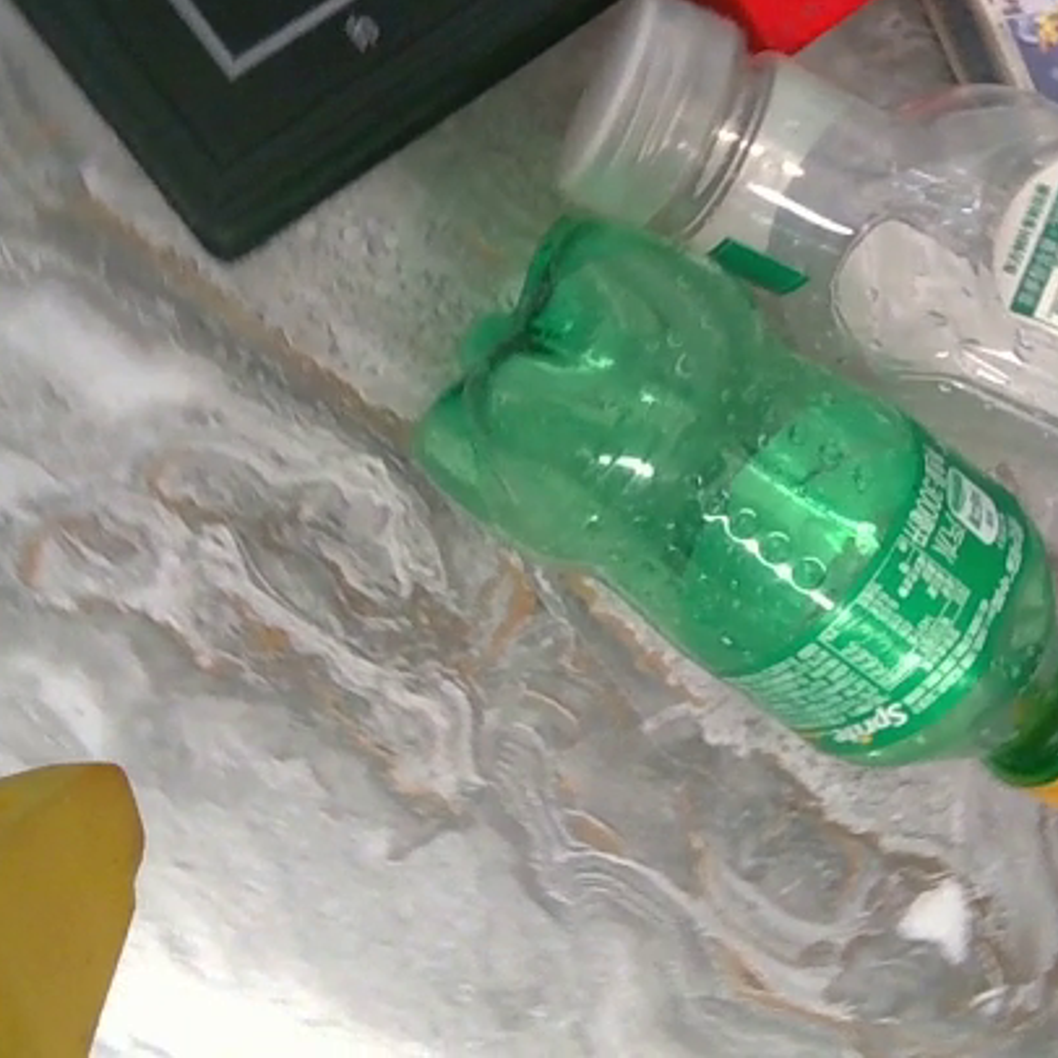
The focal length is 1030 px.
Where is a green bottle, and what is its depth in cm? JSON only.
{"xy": [629, 426], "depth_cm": 16.1}
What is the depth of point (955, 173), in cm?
18.3
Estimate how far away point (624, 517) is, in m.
0.163
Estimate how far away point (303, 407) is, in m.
0.199
